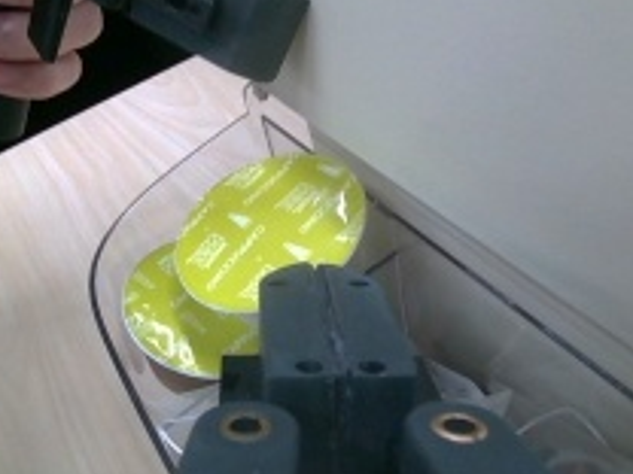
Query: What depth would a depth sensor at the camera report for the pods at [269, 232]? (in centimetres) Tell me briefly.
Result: Roughly 17.2 cm from the viewpoint.
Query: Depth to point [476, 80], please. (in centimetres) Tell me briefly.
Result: Estimated at 12.7 cm.
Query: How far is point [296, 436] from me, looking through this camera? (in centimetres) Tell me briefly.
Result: The camera is 6.9 cm from point [296, 436].
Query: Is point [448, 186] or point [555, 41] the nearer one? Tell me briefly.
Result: Going with point [555, 41].
